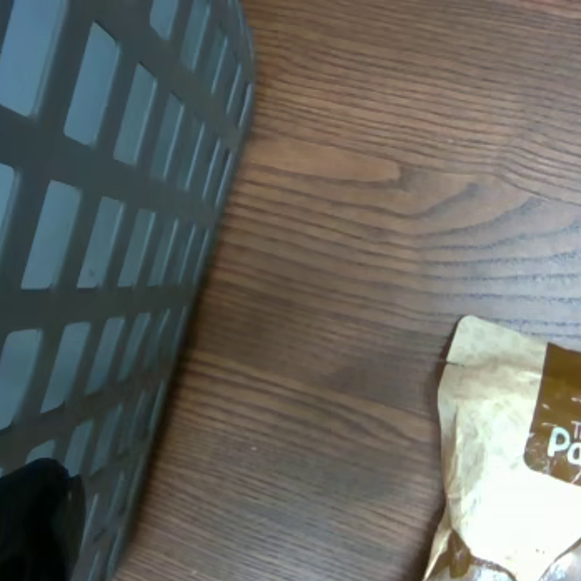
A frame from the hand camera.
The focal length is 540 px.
Measured left/right from the fingertips, the snack bag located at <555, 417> sits 9.9 cm to the right.
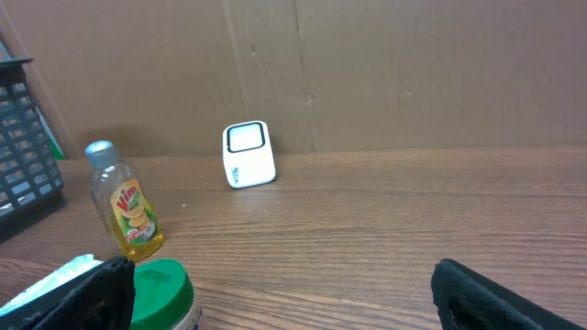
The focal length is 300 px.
Measured left/right from the fingertips, the bottle located at <123, 206> sits 21.6 cm to the left.
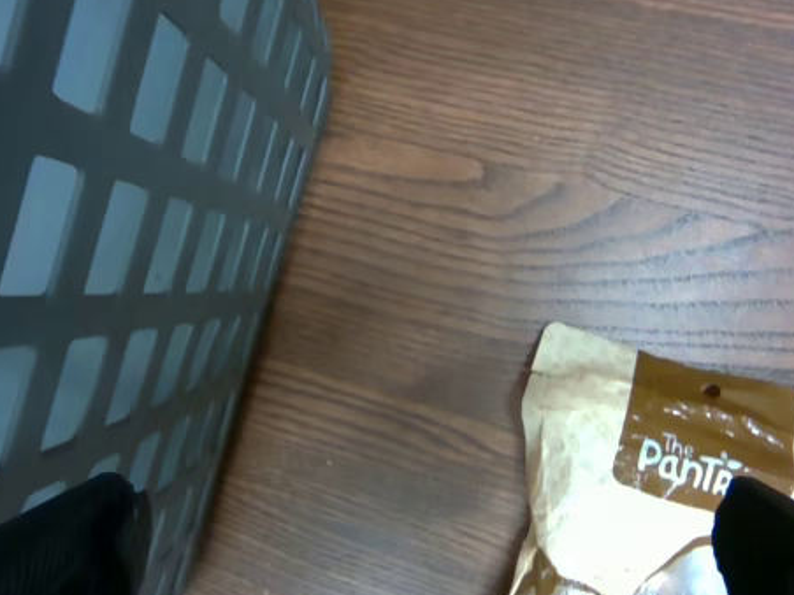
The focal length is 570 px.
Measured left/right from the fingertips, the grey basket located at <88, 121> sits 6.4 cm to the left.
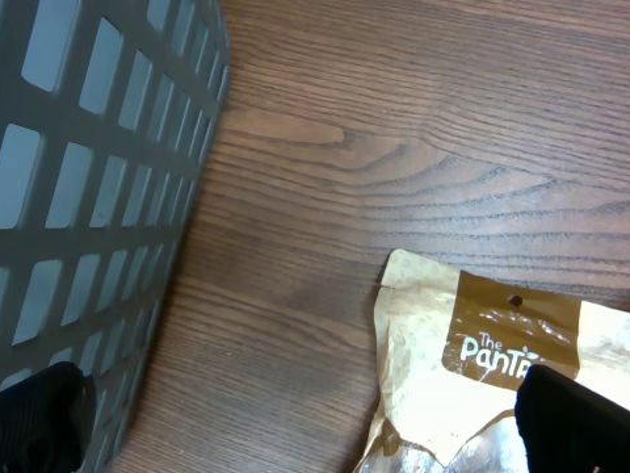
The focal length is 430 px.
Measured left/right from the fingertips, the snack bag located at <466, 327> sits 9.9 cm to the right.
